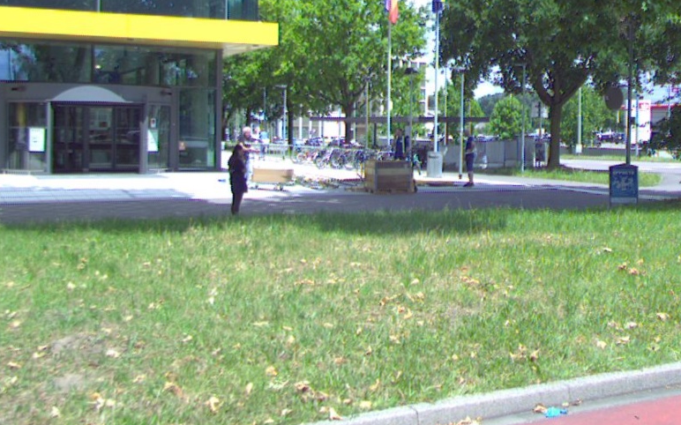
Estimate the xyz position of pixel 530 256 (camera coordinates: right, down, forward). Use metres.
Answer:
(1.88, 0.41, 8.57)

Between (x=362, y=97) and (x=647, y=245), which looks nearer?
(x=647, y=245)

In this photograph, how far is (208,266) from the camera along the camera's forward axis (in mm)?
8357

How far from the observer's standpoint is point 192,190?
2408 cm

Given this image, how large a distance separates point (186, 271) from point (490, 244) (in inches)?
126

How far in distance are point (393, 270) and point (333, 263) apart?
0.70 m

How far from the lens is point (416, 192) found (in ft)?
82.1

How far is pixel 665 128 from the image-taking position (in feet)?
63.8

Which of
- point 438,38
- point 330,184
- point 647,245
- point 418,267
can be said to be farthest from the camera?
point 438,38

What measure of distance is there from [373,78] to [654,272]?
52.9 m

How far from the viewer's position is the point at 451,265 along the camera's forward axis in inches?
308

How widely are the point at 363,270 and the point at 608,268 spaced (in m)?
2.22

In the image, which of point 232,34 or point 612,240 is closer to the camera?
point 612,240

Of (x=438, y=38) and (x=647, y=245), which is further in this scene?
(x=438, y=38)

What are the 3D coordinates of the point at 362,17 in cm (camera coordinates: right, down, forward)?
(168, -1380, 6333)

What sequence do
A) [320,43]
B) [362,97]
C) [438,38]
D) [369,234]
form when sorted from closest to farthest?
1. [369,234]
2. [438,38]
3. [320,43]
4. [362,97]

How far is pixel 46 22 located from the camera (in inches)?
1089

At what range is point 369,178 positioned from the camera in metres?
25.7

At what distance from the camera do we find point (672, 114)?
18.9 metres

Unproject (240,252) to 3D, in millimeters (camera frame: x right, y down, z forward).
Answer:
(-1027, 386, 9277)

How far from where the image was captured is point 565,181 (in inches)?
1200

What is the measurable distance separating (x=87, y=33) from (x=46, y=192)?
25.3 feet

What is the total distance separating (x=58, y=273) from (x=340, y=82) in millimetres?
56250
